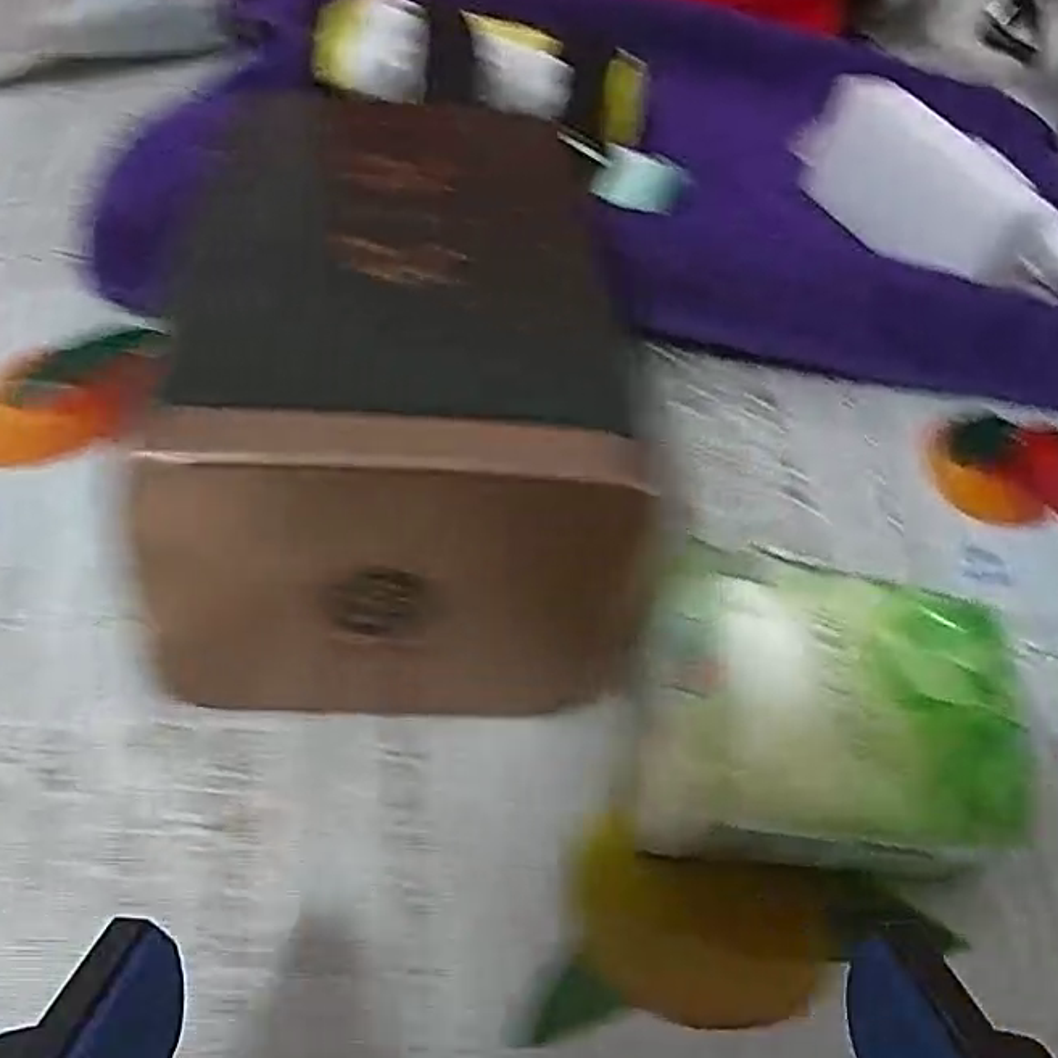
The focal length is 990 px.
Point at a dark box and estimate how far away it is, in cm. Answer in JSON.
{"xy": [388, 390], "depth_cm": 13.7}
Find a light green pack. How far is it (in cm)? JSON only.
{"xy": [839, 728], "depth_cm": 16.8}
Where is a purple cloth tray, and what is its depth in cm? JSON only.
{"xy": [872, 277], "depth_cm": 23.8}
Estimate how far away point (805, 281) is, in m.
0.238
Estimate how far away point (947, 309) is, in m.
0.246
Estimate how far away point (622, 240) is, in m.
0.228
